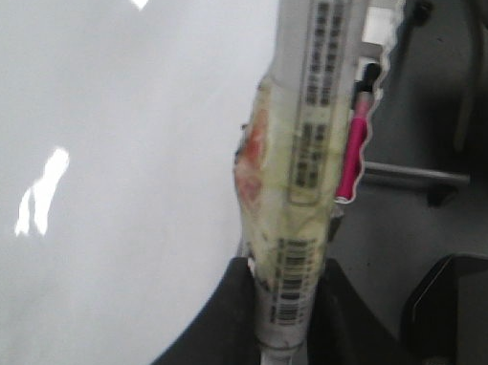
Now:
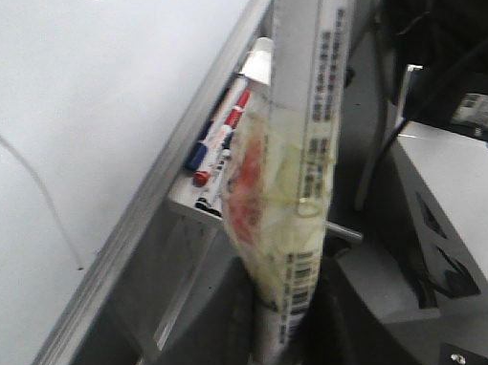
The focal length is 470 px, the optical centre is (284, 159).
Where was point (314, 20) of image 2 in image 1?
moved
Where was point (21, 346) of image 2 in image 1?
out of view
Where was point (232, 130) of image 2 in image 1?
hidden
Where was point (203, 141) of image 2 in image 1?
hidden
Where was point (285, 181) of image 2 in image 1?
moved
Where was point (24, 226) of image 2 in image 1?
[153, 258]
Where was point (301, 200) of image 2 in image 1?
moved
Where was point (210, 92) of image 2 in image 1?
hidden
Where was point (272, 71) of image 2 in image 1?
moved
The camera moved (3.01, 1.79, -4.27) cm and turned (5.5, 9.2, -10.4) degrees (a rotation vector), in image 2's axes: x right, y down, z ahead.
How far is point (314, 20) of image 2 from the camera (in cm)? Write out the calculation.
In image 1: it moved, so can't triangulate
Estimated depth ≈ 7.8 cm
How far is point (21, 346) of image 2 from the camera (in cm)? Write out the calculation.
In image 1: out of view, so can't triangulate
Estimated depth ≈ 24.7 cm
